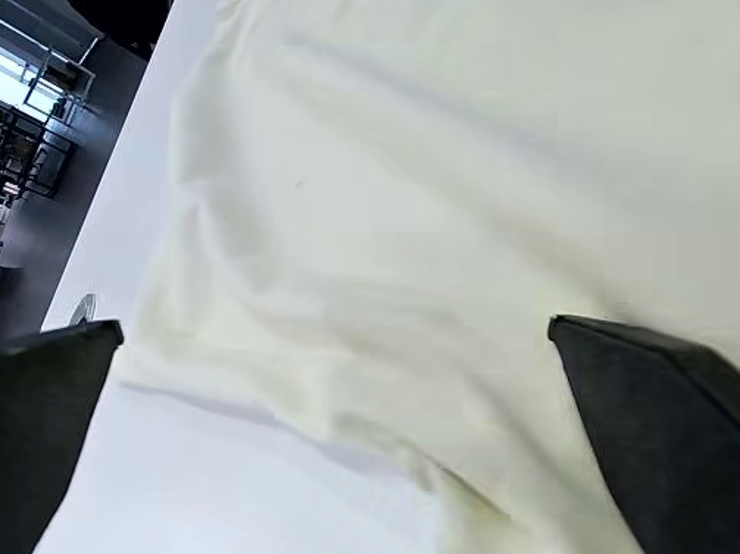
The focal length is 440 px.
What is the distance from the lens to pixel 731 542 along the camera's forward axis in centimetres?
5.2

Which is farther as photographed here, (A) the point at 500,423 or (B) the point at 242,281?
(B) the point at 242,281

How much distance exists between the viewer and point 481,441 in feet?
0.32

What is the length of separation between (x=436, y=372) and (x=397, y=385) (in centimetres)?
1.2

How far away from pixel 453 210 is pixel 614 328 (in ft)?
0.24

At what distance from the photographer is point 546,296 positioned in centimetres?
11.1

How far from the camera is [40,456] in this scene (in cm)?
7.1

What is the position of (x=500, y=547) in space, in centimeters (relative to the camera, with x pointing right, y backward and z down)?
(2.7, -8.8, 5.6)

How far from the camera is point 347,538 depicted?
116 millimetres

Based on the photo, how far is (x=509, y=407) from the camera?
101 mm

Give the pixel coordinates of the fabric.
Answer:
(458,156)

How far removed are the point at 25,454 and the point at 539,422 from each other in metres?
0.10

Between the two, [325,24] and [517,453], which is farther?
[325,24]

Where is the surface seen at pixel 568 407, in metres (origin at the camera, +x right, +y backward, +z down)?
(0.043, -0.095, 0.028)

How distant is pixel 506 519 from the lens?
8.9 centimetres

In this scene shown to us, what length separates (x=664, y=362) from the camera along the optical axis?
62 millimetres

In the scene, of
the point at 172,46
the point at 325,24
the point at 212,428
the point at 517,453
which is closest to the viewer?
the point at 517,453

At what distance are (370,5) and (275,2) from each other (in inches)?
5.88
